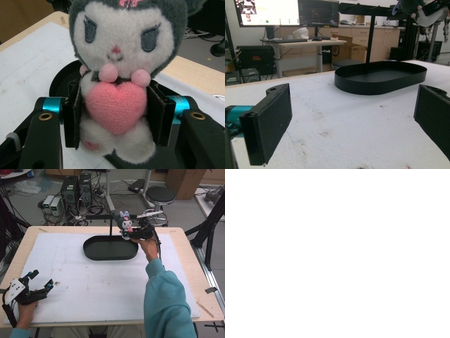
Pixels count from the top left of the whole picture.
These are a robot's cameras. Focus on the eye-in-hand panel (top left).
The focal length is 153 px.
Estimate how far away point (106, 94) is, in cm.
7.5
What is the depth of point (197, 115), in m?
0.069
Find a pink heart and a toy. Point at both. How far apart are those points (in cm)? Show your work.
Pink heart: pixel (116, 107), depth ≈ 7.4 cm
Toy: pixel (115, 74), depth ≈ 7.8 cm
Gap in the image plane ≈ 1.6 cm
Depth gap = 7.8 - 7.4 = 0.4 cm
Straight-line distance = √(gap in the image plane² + depth gap²) = √(1.6² + 0.4²) = 1.6 cm
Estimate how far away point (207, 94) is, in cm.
27.7
